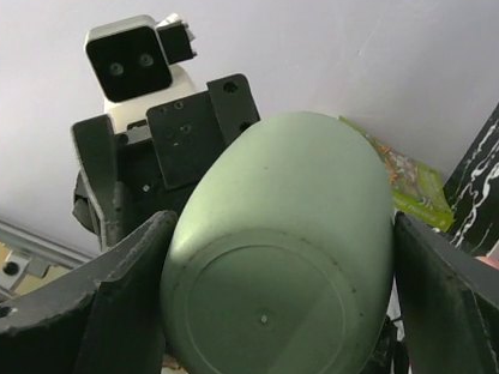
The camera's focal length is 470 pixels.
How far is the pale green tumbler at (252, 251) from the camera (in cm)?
11.2
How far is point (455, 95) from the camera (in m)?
0.730
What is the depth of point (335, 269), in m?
0.103
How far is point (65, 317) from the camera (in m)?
0.070
